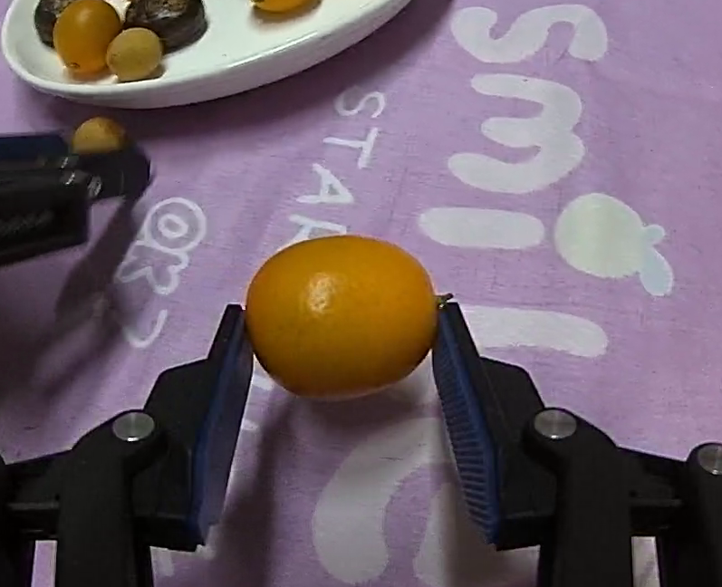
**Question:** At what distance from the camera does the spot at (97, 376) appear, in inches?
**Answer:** 6.7 inches.

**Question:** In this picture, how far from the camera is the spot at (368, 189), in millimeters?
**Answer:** Maybe 192 millimeters.

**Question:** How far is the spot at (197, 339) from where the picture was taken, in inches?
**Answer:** 6.8 inches, roughly.

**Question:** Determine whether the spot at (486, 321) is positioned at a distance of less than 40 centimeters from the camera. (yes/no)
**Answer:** yes

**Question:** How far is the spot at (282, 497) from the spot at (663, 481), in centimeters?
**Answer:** Straight line: 10.1 centimeters.

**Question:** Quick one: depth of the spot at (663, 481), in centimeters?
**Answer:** The camera is 7.3 centimeters from the spot at (663, 481).

